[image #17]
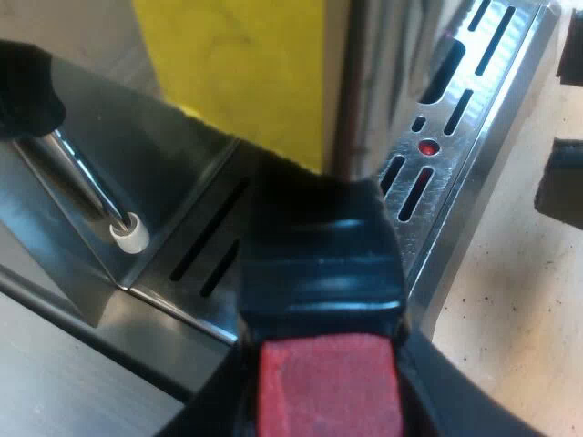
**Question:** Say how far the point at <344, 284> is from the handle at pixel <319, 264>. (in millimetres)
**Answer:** 5 millimetres

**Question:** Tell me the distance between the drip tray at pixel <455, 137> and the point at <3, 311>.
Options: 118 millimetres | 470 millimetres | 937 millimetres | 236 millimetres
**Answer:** 236 millimetres

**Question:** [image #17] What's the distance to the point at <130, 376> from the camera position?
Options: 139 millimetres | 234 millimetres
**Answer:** 234 millimetres

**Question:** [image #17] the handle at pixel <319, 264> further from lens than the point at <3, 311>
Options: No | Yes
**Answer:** No

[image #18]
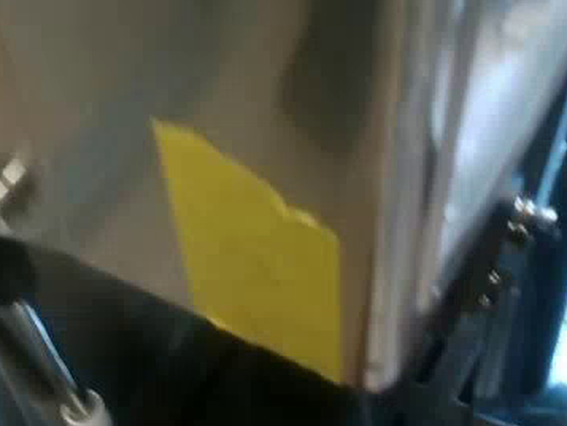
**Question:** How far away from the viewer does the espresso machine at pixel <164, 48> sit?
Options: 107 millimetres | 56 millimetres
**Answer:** 107 millimetres

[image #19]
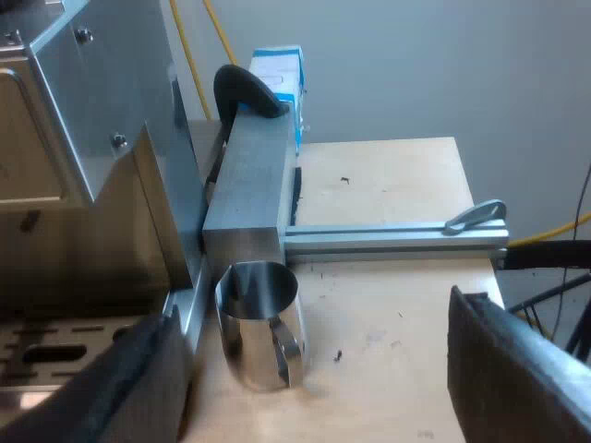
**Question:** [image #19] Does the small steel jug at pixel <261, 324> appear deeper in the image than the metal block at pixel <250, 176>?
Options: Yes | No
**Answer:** No

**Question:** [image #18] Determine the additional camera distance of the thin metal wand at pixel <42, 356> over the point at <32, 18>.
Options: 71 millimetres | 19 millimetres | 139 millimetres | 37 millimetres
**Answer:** 139 millimetres

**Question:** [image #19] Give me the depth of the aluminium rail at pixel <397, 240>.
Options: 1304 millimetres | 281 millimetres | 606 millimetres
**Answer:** 606 millimetres

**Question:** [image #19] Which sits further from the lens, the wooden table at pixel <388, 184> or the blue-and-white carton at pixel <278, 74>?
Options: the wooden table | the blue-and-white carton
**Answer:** the blue-and-white carton

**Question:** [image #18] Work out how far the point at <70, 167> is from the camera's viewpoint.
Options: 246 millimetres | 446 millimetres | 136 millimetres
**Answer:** 136 millimetres

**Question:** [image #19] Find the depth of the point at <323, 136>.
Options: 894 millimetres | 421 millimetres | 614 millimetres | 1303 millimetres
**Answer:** 1303 millimetres

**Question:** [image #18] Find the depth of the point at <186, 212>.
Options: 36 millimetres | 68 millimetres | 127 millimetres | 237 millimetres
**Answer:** 127 millimetres

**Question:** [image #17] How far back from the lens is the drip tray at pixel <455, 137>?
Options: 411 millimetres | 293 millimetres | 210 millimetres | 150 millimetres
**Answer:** 293 millimetres

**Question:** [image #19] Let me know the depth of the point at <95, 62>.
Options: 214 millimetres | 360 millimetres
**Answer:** 360 millimetres

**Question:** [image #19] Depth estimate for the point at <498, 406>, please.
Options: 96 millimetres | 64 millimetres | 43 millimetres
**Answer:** 96 millimetres

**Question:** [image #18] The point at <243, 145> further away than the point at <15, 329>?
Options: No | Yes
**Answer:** No

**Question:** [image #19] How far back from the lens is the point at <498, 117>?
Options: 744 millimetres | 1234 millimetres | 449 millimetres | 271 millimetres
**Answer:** 1234 millimetres

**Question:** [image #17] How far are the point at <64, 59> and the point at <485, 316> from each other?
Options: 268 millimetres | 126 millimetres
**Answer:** 268 millimetres

